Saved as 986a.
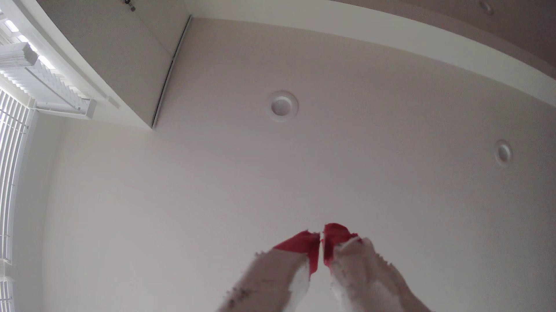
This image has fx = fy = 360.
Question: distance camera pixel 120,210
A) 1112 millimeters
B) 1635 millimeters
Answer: A)

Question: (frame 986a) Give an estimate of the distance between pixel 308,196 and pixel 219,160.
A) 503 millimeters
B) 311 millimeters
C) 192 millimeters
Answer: B)

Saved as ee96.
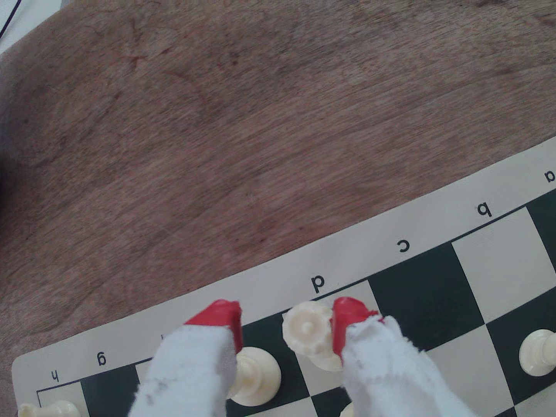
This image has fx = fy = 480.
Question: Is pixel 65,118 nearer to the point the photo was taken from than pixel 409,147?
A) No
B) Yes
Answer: A)

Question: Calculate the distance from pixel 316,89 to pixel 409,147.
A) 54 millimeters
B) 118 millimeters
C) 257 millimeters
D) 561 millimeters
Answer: A)

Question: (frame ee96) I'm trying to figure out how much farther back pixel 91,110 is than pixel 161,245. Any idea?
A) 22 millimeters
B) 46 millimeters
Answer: B)

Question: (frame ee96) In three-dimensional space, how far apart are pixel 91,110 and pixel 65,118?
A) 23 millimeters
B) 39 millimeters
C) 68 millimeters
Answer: A)

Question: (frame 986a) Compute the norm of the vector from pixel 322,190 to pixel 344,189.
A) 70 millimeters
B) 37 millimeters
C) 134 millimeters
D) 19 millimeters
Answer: A)

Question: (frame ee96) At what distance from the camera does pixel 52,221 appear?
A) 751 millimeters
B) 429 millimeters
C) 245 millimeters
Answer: C)

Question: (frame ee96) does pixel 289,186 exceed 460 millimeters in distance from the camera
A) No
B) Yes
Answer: A)

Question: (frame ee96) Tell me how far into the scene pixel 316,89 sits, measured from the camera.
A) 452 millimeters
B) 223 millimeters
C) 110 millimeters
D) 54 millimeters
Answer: B)

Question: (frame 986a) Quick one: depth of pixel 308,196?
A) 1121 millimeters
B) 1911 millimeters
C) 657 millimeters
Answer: A)

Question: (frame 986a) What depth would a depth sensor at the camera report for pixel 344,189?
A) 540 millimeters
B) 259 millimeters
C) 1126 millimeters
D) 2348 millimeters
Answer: C)

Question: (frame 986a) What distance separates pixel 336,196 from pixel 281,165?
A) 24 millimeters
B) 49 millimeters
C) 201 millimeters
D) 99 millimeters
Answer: C)

